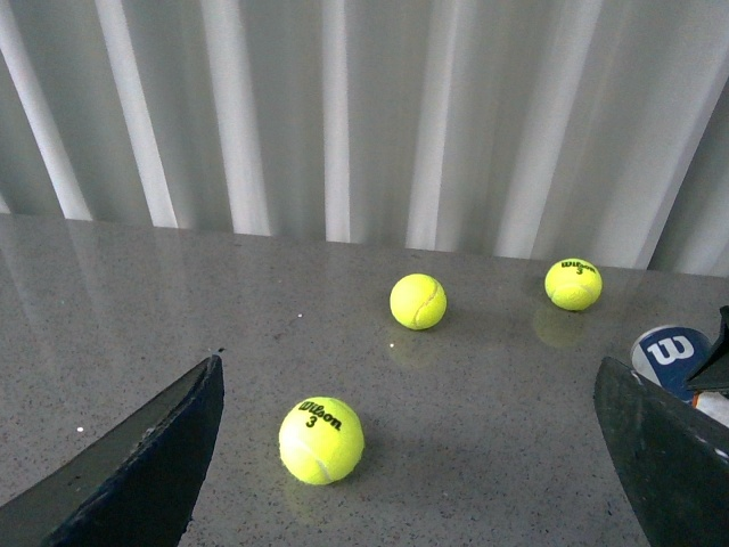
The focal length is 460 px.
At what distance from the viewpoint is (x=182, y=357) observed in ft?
1.638

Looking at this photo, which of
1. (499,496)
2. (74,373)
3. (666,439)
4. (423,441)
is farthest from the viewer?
(74,373)

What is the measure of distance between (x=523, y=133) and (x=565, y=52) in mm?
109

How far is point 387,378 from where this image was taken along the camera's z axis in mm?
482

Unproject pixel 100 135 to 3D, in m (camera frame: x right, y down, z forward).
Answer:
(-0.421, -0.232, 0.721)

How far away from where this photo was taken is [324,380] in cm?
47.7

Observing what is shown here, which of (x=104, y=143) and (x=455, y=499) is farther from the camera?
(x=104, y=143)

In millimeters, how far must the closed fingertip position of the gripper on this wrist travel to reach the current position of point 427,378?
396

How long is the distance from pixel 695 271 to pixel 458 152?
0.425 m

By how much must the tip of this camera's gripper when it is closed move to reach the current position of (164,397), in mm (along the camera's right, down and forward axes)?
(-45, 0, -19)

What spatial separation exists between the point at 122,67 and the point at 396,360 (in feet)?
1.816

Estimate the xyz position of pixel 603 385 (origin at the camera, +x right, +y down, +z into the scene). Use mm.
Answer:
(52, 23, 97)

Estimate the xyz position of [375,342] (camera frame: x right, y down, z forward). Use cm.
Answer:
(1.3, 7.2, 53.1)

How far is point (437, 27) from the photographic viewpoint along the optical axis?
22.21 inches

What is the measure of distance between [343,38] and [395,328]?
375 millimetres

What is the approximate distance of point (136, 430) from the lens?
0.074m

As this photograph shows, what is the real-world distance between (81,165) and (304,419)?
0.656m

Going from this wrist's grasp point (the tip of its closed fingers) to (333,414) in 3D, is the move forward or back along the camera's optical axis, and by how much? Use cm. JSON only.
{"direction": "forward", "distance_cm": 26.0}

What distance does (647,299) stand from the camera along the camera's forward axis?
0.634 meters

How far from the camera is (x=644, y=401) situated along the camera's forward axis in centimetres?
8.3

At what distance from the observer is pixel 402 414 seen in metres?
0.441

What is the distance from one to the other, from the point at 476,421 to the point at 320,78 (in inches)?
18.93

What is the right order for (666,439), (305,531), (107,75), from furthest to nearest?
(107,75) > (305,531) > (666,439)

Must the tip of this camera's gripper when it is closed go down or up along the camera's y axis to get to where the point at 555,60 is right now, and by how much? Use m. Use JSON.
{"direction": "up", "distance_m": 0.300}

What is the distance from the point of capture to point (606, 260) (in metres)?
0.714

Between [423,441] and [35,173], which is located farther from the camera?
[35,173]

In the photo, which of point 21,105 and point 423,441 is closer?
point 423,441
